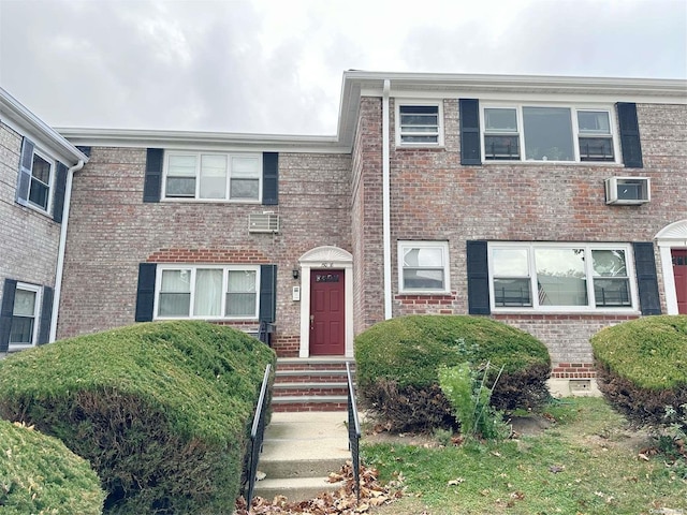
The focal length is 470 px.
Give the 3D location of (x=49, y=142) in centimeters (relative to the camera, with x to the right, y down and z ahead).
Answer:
(-620, -244, 984)

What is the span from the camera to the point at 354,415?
441cm

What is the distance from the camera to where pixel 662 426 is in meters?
4.63

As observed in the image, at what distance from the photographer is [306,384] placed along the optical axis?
26.7 ft

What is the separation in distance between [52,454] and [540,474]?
4095mm

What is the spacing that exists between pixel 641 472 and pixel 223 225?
917 cm

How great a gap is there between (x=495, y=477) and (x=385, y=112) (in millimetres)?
6796

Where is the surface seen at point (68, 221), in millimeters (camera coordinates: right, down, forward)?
(-6337, -828, 10727)

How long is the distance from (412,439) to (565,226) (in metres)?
5.62

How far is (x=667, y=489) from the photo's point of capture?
4043 millimetres

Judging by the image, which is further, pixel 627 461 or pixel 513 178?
pixel 513 178

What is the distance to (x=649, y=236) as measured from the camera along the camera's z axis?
9008mm

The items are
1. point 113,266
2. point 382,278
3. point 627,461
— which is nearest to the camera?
point 627,461

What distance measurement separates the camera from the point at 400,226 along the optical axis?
29.0 feet

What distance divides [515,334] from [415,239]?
3.21m

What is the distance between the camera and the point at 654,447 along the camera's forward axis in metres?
4.81

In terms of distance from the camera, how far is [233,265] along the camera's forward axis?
10930 millimetres

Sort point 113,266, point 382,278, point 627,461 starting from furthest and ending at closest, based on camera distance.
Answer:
point 113,266 → point 382,278 → point 627,461

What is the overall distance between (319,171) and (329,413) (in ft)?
19.8

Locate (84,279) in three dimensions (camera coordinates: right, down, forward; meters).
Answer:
(-5.89, 0.50, 10.59)

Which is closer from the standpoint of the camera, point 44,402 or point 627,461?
point 44,402

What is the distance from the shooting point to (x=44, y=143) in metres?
9.83

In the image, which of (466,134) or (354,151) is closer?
(466,134)
